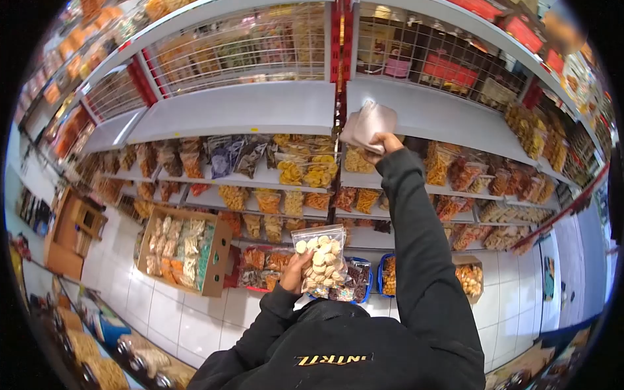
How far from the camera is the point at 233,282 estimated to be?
1354 millimetres

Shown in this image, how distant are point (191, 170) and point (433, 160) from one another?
3.443 feet

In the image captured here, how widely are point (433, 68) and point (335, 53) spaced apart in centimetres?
39.6

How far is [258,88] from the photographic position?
720mm

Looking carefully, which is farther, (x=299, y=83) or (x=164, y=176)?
(x=164, y=176)

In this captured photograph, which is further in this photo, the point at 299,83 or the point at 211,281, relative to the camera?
the point at 211,281

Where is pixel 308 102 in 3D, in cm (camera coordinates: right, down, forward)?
(-1.3, -29.6, 60.6)

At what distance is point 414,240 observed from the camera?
0.367m

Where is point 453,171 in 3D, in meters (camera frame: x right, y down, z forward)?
(0.648, -0.109, 0.763)

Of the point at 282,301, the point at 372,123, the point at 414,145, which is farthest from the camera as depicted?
the point at 414,145

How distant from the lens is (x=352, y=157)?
769 millimetres

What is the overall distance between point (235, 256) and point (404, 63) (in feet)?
4.964

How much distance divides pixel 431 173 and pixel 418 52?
19.74 inches

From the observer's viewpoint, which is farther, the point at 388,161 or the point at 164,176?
the point at 164,176

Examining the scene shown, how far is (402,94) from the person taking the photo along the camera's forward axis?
68.2cm

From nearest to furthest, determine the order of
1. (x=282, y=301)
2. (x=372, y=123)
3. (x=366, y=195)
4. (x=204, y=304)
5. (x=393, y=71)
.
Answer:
(x=282, y=301)
(x=372, y=123)
(x=393, y=71)
(x=366, y=195)
(x=204, y=304)

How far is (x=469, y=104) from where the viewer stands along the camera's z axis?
63.8 centimetres

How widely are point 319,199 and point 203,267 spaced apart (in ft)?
2.262

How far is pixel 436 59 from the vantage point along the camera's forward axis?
52.5cm

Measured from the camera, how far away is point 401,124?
735mm

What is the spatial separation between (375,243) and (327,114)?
1175 mm

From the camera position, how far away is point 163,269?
0.877 m

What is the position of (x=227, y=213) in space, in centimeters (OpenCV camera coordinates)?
(-59.4, 13.0, 133.7)
